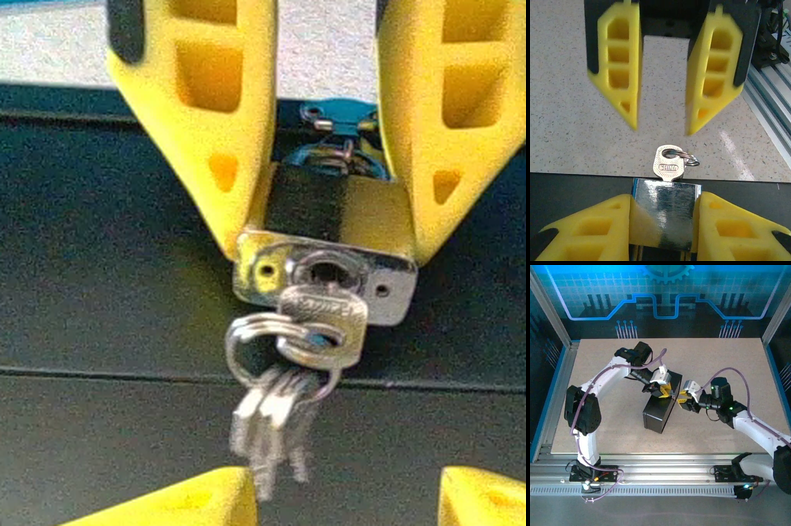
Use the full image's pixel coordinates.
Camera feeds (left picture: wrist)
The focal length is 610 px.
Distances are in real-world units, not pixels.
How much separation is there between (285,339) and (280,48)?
48.4cm

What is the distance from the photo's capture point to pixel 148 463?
0.15 meters

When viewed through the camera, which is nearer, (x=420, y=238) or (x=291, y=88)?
(x=420, y=238)

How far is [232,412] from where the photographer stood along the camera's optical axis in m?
0.12

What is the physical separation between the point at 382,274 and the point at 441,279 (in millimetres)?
31

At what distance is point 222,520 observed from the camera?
0.07 m

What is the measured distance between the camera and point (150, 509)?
7.8cm

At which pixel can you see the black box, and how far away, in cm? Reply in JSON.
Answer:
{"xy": [28, 252], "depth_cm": 13.3}

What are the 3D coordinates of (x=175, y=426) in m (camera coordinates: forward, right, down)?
(0.130, -0.018, 0.034)

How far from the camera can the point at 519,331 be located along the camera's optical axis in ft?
0.38

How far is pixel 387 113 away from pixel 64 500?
0.439ft

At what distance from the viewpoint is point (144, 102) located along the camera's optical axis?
98mm

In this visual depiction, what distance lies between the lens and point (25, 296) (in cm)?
12.6

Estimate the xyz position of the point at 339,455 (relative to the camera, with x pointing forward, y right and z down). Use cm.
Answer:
(13.7, 1.8, 4.4)

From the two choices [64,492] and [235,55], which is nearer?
[235,55]

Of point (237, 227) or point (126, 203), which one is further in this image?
point (126, 203)

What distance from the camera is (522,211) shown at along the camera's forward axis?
13.9 cm

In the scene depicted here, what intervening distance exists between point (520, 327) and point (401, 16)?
0.211 feet
